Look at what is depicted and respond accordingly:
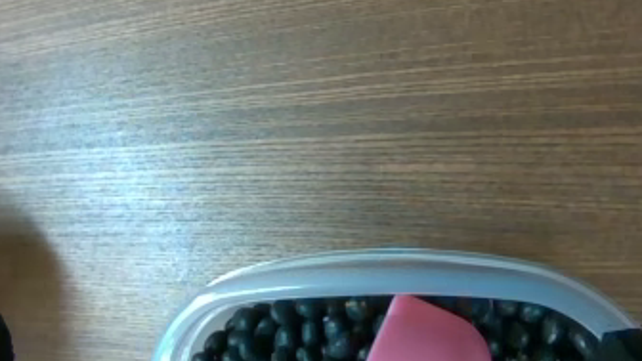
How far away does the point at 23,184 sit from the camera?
1.095 feet

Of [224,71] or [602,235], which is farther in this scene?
[224,71]

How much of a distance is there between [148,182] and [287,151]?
0.249 feet

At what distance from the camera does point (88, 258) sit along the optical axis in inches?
12.44

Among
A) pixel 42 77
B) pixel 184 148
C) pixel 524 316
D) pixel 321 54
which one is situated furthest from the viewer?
pixel 42 77

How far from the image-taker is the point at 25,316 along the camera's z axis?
1.081ft

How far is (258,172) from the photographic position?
0.284 metres

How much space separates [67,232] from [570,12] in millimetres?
260

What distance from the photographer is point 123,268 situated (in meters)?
0.308

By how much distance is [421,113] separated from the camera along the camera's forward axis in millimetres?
258

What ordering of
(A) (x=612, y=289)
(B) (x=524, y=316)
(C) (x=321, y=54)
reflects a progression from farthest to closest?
1. (C) (x=321, y=54)
2. (A) (x=612, y=289)
3. (B) (x=524, y=316)

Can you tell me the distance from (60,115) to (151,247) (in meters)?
0.091

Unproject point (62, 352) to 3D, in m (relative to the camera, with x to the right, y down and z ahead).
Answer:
(-0.131, 0.087, 0.320)

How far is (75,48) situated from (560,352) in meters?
0.272

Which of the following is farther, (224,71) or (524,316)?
(224,71)

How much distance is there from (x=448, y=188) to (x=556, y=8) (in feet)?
0.272

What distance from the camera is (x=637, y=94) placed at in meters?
0.229

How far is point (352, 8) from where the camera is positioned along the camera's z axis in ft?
0.886

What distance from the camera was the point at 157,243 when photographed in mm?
302

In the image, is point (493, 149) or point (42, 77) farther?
point (42, 77)

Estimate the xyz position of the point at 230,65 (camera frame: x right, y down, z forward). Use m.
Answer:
(-0.043, -0.055, 0.291)

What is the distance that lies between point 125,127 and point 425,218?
0.158 meters

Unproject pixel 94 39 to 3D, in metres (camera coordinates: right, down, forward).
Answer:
(-0.120, -0.075, 0.321)
